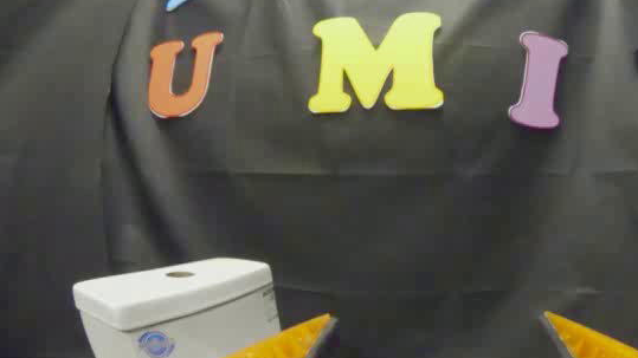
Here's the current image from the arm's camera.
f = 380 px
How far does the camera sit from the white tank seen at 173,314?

I'd estimate 18.5 inches.

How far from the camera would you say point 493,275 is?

Estimated at 39.2 inches.

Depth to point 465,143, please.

Somewhere near 39.1 inches.

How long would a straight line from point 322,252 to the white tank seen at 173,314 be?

Roughly 27.7 inches in a straight line.

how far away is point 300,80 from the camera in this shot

Roughly 44.1 inches from the viewpoint.

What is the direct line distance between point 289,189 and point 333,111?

Just about 11.6 inches.

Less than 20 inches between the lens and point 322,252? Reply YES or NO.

NO

